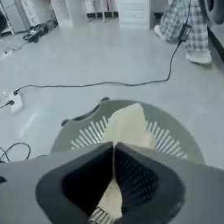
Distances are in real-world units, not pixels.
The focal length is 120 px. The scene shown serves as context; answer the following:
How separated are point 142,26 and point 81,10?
1269 mm

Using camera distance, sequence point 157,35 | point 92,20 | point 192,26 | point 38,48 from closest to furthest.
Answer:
1. point 192,26
2. point 157,35
3. point 38,48
4. point 92,20

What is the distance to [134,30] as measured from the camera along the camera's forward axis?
1274mm

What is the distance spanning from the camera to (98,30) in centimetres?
139.8

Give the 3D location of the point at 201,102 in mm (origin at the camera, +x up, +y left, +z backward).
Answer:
(36, -531, -630)

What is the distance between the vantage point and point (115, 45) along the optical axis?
1.097 m

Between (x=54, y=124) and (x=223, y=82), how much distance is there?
1.171 meters

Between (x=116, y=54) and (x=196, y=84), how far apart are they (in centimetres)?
69.1

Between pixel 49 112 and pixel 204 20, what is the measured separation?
3.846 feet

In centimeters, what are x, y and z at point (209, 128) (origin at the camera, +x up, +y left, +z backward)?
(-10.7, -50.8, -54.4)

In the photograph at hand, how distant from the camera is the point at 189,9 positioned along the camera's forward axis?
0.525 metres

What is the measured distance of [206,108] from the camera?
0.603 meters

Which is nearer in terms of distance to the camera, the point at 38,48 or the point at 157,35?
the point at 157,35

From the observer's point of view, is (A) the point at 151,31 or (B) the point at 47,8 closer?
(A) the point at 151,31

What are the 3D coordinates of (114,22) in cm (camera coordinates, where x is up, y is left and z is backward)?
(134.2, -3.1, -152.3)

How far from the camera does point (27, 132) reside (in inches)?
25.67

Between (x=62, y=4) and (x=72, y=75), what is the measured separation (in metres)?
1.607

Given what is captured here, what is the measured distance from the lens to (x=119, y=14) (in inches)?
47.40

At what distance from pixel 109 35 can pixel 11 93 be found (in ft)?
3.892

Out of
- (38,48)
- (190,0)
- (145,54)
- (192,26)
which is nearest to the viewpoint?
(190,0)

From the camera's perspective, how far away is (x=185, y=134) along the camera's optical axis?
25.7 cm

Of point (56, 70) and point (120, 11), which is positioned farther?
point (120, 11)

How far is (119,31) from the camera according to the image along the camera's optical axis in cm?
129.4
